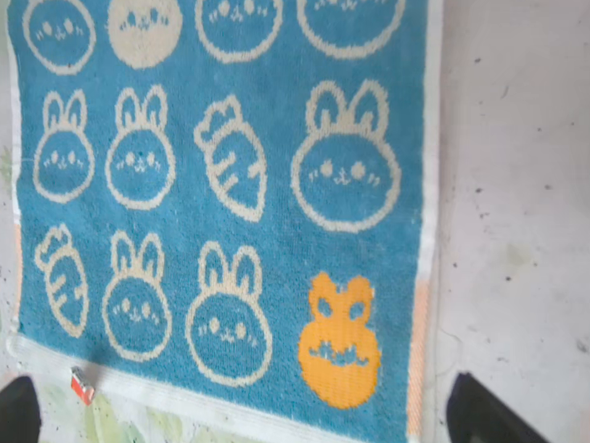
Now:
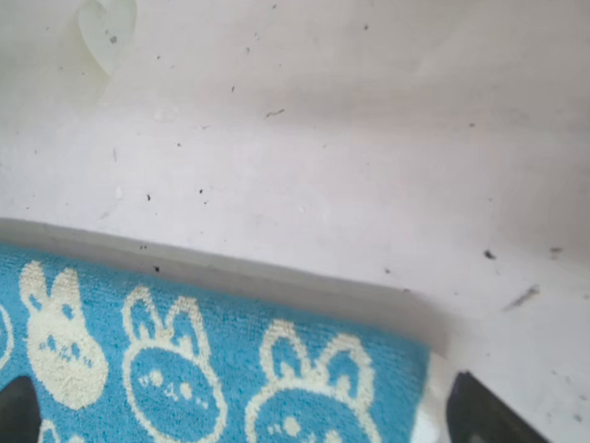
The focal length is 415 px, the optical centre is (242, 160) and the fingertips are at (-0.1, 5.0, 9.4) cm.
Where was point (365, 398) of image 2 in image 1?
out of view
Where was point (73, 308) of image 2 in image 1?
out of view
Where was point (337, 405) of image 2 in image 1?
out of view
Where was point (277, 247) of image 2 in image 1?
out of view
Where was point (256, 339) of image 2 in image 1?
out of view
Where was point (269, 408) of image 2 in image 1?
out of view
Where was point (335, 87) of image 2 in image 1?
out of view
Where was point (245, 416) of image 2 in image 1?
[296, 4]
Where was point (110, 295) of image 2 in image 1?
out of view
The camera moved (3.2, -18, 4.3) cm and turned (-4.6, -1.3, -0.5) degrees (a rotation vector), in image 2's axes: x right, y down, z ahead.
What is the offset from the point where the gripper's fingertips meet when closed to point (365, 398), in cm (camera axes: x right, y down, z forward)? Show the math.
In image 1: out of view, so can't triangulate
Estimated depth: about 13.7 cm
Right of the camera: about 4.1 cm
Down from the camera: about 7.3 cm
Offset = (right, down, depth) - fingertips = (4.1, 7.3, 13.7) - (-0.1, 5.0, 9.4) = (4.2, 2.3, 4.3) cm
Between the fingers? no
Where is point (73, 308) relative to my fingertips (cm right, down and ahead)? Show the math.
In image 1: out of view, so can't triangulate
Estimated depth: about 18.5 cm
Right of the camera: about -7.5 cm
Down from the camera: about 6.1 cm
Offset = (right, down, depth) - fingertips = (-7.5, 6.1, 18.5) - (-0.1, 5.0, 9.4) = (-7.4, 1.1, 9.1) cm
Between the fingers? no
